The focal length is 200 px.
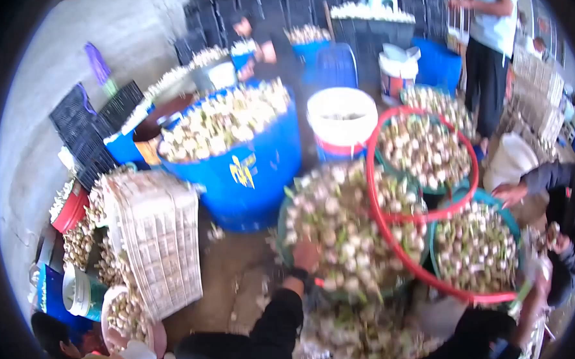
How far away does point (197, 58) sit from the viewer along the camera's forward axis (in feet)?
5.889

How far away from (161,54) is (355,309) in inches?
130.26

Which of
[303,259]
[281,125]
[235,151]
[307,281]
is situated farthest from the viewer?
[281,125]

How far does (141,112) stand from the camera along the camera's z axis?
118.2 cm

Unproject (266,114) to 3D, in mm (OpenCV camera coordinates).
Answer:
(-72, -221, 653)

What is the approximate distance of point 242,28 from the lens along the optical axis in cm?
109.4

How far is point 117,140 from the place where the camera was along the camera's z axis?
1.103 metres

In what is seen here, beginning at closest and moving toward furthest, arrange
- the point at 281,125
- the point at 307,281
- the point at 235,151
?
1. the point at 307,281
2. the point at 235,151
3. the point at 281,125

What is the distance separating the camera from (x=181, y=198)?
0.574 m

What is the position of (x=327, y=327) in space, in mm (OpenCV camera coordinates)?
(119, 462, 486)

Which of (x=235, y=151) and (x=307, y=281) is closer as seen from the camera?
(x=307, y=281)

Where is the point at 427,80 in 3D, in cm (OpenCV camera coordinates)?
(103.7, -76.7, 108.4)

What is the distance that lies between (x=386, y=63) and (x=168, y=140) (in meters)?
1.443

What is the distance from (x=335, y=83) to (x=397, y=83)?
629mm

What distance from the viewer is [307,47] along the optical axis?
1.450 m

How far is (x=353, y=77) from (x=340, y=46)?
1.076 feet

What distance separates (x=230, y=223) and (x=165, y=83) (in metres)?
2.085

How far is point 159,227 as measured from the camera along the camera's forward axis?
1.636 ft

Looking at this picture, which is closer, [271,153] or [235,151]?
[235,151]

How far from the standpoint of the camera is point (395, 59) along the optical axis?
3.748 feet

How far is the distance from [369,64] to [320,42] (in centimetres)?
44.7

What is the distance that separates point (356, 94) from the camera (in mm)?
849
